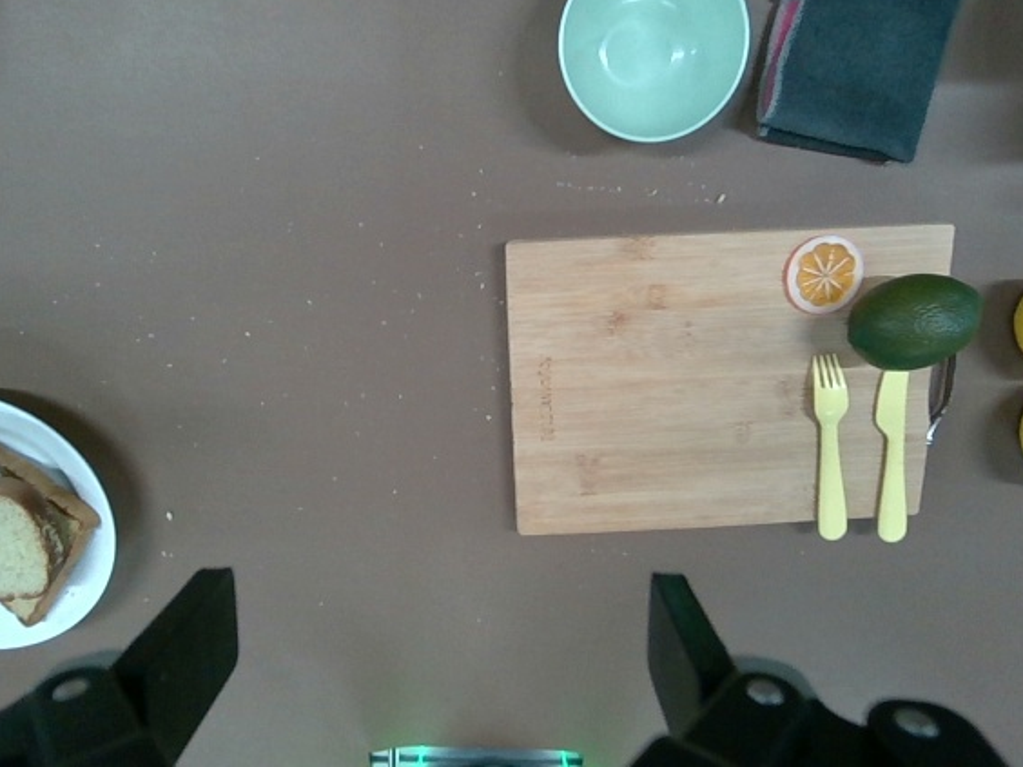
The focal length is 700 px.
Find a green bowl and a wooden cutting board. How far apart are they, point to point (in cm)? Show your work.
Green bowl: pixel (655, 24), depth ~ 46.6 cm
Wooden cutting board: pixel (662, 349), depth ~ 52.5 cm
Difference across the image ~ 21.9 cm
Depth difference = 52.5 - 46.6 = 5.9 cm
Distance = sqrt(difference across the image**2 + depth difference**2) = sqrt(21.9**2 + 5.9**2) = 22.7 cm
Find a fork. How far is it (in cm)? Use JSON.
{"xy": [831, 399], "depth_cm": 52.6}
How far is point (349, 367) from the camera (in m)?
0.543
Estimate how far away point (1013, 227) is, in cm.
51.8
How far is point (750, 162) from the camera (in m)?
0.505
